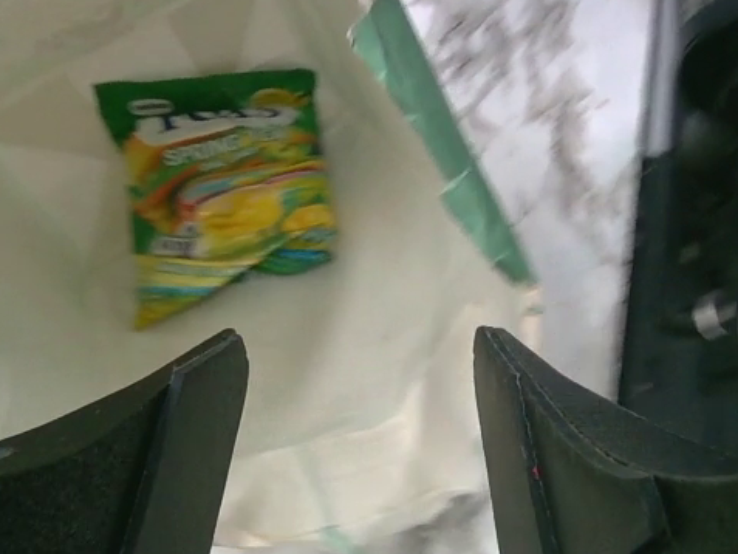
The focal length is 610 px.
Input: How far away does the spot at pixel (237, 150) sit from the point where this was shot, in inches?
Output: 14.3 in
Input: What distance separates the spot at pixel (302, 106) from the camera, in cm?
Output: 39.9 cm
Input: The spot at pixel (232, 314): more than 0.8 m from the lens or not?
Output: No
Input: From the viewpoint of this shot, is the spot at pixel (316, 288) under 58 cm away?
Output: Yes
